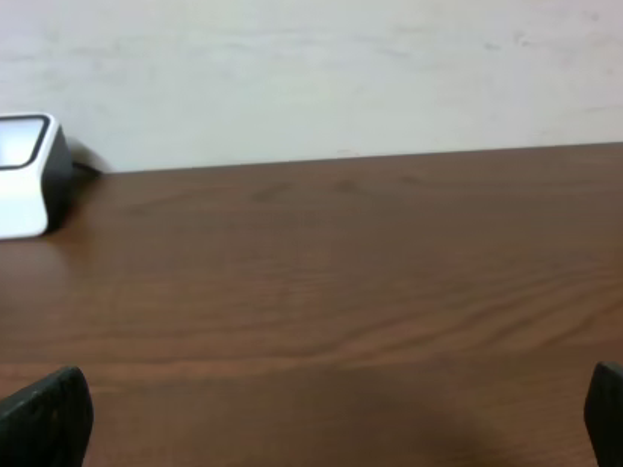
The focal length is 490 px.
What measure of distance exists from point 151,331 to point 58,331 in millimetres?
69

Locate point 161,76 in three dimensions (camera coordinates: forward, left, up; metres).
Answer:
(0.540, 0.163, 0.171)

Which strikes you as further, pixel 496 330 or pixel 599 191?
pixel 599 191

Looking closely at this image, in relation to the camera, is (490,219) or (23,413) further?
(490,219)

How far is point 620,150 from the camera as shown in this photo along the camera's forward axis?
59.9 cm

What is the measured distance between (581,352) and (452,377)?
0.298 feet

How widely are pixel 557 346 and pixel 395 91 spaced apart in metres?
0.345

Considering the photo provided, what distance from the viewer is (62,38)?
51.4 cm

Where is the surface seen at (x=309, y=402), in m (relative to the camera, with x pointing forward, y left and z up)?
(0.296, 0.001, -0.102)

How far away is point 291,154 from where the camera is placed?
596 millimetres

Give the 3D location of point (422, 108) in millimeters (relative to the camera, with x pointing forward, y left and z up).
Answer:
(574, -132, 148)

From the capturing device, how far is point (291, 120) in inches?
22.60

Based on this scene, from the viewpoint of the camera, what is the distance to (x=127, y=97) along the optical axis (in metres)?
0.550

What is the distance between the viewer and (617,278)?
1.253 feet

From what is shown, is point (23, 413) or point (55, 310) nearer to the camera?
point (23, 413)

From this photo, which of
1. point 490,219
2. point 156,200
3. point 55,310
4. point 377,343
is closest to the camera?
point 377,343

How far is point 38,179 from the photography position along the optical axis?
45.0 cm

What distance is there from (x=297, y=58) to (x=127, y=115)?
202 mm

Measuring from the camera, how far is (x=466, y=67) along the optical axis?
551 mm

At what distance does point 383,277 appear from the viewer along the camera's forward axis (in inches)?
15.73

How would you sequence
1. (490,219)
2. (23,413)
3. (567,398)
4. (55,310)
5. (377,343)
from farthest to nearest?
(490,219) → (55,310) → (377,343) → (567,398) → (23,413)

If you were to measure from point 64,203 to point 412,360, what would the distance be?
0.398 m

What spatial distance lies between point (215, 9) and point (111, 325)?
0.334 m
